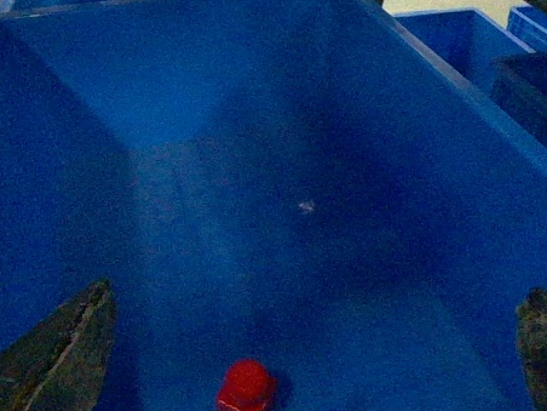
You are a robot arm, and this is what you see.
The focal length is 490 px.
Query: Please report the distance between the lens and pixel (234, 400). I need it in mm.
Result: 311 mm
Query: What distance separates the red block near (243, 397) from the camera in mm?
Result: 306 mm
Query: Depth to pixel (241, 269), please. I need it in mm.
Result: 439 mm
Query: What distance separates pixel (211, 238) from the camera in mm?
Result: 466 mm
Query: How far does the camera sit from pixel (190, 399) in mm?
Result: 355 mm
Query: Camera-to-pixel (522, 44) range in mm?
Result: 1170 mm
